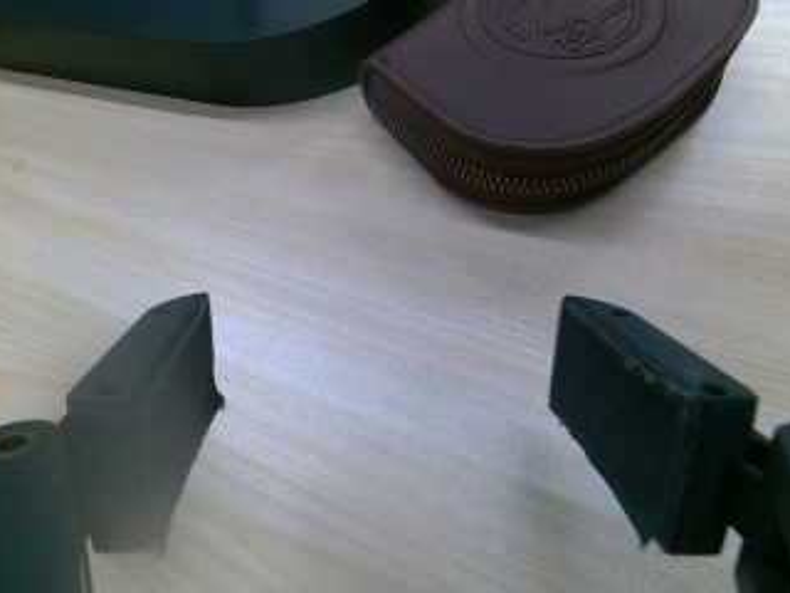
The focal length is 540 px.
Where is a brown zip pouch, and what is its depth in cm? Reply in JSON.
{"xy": [532, 92], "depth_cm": 14.9}
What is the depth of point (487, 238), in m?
0.161
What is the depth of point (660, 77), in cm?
14.5
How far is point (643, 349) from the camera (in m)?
0.077
